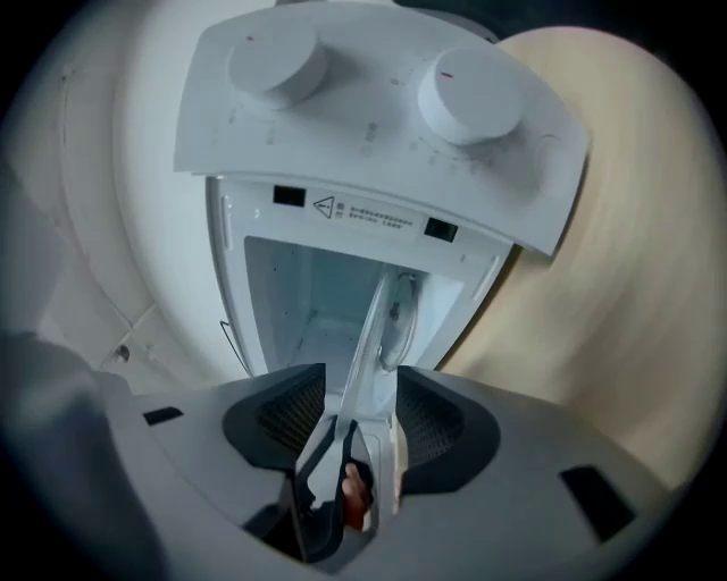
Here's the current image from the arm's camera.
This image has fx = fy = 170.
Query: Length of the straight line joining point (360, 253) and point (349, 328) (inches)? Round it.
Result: 14 inches
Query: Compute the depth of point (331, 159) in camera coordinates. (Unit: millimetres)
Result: 67 millimetres
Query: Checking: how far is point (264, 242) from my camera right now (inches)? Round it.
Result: 6 inches
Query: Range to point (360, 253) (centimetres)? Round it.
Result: 12 centimetres
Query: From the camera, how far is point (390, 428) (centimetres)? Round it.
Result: 26 centimetres
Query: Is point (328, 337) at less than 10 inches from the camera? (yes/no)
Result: no
